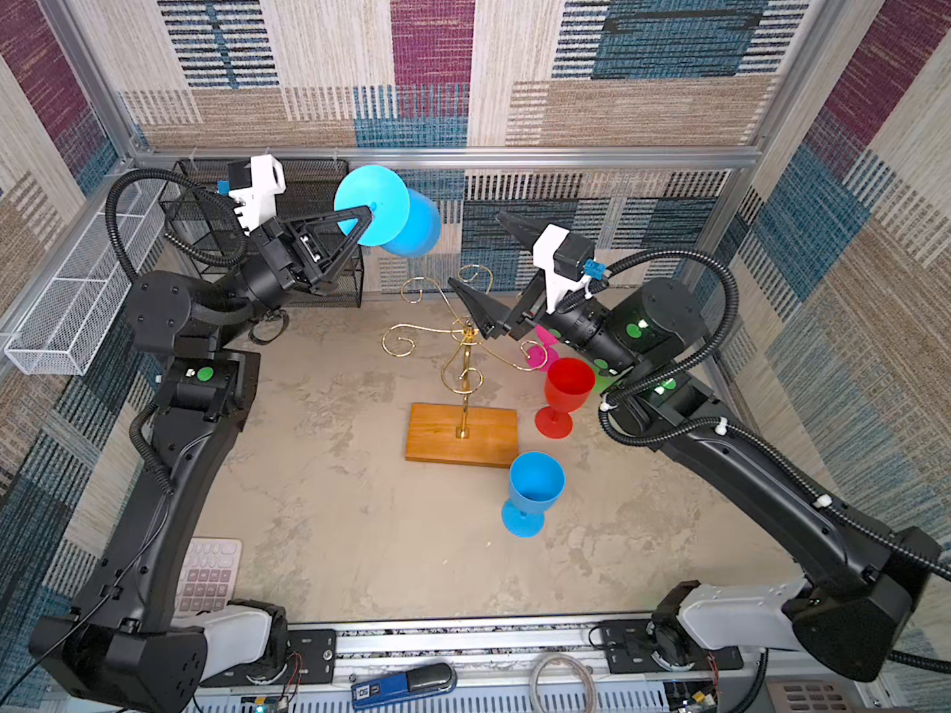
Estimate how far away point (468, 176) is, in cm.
102.7
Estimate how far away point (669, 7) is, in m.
0.781
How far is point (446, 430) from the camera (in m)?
0.973
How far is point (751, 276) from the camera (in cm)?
100.9
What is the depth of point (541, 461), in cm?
76.9
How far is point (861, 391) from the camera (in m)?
0.756
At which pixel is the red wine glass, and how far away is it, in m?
(568, 389), 0.854 m
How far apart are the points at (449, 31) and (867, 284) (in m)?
0.749
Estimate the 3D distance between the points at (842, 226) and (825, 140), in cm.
15.0
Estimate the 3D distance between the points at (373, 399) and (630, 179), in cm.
70.7
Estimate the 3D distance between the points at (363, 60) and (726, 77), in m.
0.633
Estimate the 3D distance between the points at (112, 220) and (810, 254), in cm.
104.2
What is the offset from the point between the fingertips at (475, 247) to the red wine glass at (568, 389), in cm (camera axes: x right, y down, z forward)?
18.9, 18.4, 30.9
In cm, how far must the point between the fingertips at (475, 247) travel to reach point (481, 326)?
8.7
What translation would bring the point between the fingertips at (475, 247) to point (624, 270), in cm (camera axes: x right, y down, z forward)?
12.2, 4.0, -10.3
